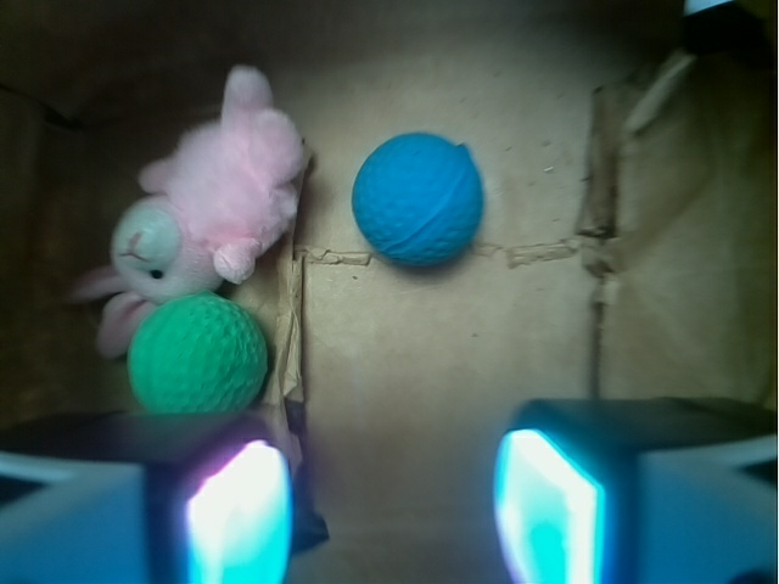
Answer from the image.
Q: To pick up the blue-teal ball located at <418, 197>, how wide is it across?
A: 3.8 cm
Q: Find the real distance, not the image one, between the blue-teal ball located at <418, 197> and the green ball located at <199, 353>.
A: 7.5 cm
